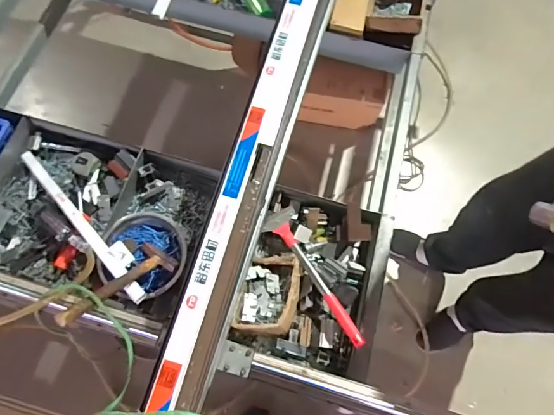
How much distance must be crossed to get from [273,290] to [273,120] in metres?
0.461

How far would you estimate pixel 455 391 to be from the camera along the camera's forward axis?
1.372 meters

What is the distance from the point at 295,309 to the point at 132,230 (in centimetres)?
44.0

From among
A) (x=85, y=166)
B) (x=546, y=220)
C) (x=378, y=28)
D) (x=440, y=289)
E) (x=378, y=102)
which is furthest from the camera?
(x=378, y=102)

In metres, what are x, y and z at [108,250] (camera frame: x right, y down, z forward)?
(-0.381, 0.097, 0.885)

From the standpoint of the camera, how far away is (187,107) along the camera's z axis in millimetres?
1697

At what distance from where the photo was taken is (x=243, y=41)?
4.941 feet

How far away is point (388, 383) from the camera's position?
127.1 centimetres

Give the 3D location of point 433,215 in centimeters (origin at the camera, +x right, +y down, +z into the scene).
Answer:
(60.2, 3.1, 153.3)

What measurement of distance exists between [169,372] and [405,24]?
1161 mm

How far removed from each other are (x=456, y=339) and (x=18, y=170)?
1.495m

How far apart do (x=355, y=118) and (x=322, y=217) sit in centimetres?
81.5

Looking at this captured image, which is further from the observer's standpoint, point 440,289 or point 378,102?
point 378,102

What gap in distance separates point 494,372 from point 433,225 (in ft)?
1.717

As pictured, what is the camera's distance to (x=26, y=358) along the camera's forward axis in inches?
48.62

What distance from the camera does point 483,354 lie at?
134.0 centimetres

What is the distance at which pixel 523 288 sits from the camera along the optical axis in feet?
3.790

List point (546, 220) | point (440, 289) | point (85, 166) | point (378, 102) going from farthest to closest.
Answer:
point (378, 102) > point (440, 289) > point (85, 166) > point (546, 220)

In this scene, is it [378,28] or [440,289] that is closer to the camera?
[378,28]

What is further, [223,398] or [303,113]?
[303,113]

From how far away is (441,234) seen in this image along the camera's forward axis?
138.5cm

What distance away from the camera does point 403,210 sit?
1.543 metres

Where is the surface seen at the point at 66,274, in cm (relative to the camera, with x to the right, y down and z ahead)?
(-51.4, 16.4, 95.5)
